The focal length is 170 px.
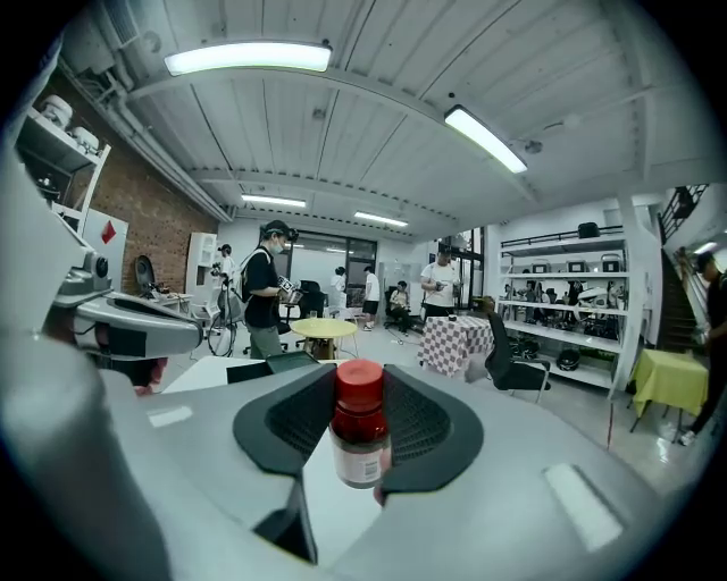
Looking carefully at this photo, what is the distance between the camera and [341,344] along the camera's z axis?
2924 mm

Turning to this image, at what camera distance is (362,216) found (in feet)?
11.159

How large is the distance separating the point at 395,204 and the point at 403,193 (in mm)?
316

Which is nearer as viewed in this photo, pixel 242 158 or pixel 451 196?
pixel 242 158

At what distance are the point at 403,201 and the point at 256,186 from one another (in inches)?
119.65

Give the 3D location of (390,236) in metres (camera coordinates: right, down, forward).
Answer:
(0.870, -1.450, 5.132)

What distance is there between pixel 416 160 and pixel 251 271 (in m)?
2.455

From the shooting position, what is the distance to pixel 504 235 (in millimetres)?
5383

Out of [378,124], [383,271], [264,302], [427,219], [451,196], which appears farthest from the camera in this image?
[383,271]

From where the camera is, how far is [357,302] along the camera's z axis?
5263 mm

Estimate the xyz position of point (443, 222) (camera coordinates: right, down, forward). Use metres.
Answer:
(2.003, -1.492, 3.858)

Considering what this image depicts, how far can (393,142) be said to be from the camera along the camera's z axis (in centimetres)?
177.1

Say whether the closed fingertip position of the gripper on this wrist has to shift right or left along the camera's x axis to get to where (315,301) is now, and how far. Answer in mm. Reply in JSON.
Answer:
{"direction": "left", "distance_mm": 659}

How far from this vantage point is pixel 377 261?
5129 mm

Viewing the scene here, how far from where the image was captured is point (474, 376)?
5.539 ft

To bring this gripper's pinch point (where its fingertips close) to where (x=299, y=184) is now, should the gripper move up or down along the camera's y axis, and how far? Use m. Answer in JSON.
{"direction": "up", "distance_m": 1.774}

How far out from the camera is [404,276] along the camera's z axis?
5.135m

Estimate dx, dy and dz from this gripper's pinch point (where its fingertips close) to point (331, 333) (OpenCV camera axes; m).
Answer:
(-0.239, 0.343, 1.232)

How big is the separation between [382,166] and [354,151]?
49.4 centimetres

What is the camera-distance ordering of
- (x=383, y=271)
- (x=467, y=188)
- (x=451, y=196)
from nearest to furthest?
(x=467, y=188)
(x=451, y=196)
(x=383, y=271)

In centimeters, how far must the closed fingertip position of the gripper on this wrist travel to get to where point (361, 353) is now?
280.1

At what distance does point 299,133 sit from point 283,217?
114.11 inches

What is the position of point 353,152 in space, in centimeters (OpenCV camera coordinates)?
(-10.8, -180.2, 202.5)

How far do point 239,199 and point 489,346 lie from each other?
5.403m

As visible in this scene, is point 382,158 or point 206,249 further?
point 206,249

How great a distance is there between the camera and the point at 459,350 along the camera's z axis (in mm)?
1530

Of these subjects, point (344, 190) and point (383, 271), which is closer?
point (344, 190)
